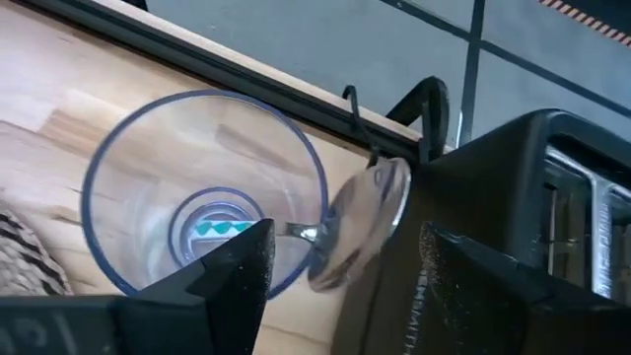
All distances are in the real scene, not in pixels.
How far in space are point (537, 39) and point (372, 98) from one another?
1.353 meters

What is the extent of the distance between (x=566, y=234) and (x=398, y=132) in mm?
178

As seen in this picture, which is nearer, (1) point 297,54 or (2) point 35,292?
(2) point 35,292

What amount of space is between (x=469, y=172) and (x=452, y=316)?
0.120m

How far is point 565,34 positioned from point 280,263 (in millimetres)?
2689

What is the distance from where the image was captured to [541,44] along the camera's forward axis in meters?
1.976

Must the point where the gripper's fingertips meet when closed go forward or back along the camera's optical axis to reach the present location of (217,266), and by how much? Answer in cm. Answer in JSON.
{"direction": "back", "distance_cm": 4.0}

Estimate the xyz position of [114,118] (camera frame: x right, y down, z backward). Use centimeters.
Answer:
(-16.9, -5.0, -26.2)

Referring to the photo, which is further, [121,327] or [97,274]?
[97,274]

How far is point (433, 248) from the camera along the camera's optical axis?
9.7 centimetres

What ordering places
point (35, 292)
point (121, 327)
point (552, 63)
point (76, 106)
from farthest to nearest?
1. point (552, 63)
2. point (76, 106)
3. point (35, 292)
4. point (121, 327)

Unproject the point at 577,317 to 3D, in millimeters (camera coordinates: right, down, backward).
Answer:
(41, 22, -50)

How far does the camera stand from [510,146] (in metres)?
0.168

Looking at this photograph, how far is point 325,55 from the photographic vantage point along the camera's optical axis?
1.440 meters

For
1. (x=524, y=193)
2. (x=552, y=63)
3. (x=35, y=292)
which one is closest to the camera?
(x=524, y=193)

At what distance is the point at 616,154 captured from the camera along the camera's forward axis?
0.554 feet

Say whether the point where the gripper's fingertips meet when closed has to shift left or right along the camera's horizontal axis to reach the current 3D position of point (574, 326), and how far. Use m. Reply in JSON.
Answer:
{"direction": "right", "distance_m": 0.031}

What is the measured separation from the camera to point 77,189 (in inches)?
9.29

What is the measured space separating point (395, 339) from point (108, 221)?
0.216 m

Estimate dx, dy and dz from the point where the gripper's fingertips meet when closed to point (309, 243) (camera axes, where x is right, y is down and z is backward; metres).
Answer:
(-0.019, 0.037, -0.165)

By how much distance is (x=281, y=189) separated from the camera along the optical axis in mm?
283

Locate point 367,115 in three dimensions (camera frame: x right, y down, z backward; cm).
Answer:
(4.8, -6.3, -31.9)

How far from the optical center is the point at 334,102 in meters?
0.313

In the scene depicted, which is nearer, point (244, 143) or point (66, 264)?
point (66, 264)

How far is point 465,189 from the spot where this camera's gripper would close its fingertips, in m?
0.105

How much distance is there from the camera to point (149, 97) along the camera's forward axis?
10.88 inches

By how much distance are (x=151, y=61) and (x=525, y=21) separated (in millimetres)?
2433
